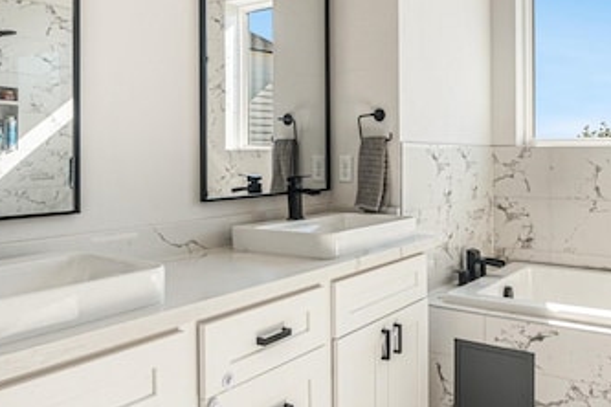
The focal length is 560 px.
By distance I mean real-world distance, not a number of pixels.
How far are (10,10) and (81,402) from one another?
1.05 m

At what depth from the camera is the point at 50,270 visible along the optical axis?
159cm

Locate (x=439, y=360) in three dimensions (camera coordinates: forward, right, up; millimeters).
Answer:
(2427, 596, -690)

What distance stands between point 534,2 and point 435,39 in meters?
0.89

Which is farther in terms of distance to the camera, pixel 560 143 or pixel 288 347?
pixel 560 143

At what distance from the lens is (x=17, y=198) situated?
1663 mm

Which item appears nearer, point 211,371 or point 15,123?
point 211,371

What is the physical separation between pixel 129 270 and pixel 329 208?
1.32 m

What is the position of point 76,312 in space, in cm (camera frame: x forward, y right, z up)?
(120, -43, -21)

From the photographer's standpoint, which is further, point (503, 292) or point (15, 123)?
point (503, 292)

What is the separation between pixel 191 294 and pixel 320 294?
1.41ft

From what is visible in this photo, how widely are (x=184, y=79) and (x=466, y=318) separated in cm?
147

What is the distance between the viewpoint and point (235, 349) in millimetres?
1455

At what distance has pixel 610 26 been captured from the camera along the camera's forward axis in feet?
9.18

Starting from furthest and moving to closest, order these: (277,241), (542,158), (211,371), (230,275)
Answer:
(542,158), (277,241), (230,275), (211,371)

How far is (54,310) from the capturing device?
117 cm

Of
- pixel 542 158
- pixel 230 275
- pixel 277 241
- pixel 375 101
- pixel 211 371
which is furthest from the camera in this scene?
pixel 542 158

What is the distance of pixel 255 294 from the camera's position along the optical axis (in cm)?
151

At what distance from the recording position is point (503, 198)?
10.2ft

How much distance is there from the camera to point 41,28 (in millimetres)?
1684

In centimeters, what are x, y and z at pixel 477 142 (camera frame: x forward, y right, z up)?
(302, 97, 35)

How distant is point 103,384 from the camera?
3.93ft

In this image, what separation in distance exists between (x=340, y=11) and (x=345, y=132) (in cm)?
57
